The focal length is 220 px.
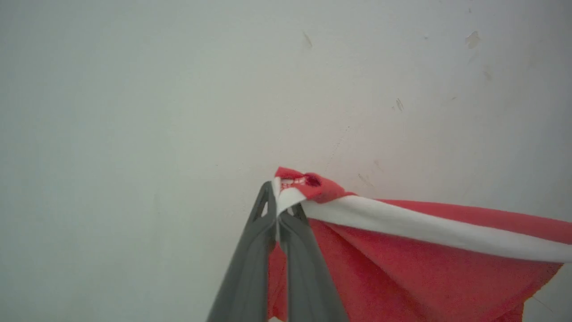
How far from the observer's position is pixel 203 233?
0.279m

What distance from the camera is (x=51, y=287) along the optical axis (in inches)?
11.78

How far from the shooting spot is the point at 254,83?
0.218 metres

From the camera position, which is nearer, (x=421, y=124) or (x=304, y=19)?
(x=304, y=19)

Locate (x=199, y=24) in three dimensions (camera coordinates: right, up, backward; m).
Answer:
(-0.075, 0.116, -0.195)

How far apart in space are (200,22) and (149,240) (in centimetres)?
26.1

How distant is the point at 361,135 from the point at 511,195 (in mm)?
248

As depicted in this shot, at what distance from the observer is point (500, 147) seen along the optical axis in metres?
0.264

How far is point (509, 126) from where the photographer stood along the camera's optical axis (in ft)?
0.799

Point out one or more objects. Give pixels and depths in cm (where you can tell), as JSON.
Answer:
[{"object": "garment", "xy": [401, 269]}, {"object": "pale scuffed wall", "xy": [133, 89], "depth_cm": 21.1}]

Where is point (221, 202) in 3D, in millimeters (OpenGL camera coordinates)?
(-75, -57, -264)

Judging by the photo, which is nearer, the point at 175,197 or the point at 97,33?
the point at 97,33

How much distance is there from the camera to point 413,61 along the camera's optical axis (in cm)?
21.3

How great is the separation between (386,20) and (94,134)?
313 millimetres

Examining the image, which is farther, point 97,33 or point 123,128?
point 123,128

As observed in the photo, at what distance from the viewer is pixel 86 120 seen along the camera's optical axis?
0.715 feet

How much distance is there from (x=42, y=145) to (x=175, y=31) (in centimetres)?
19.1

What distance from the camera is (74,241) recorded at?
27.2cm
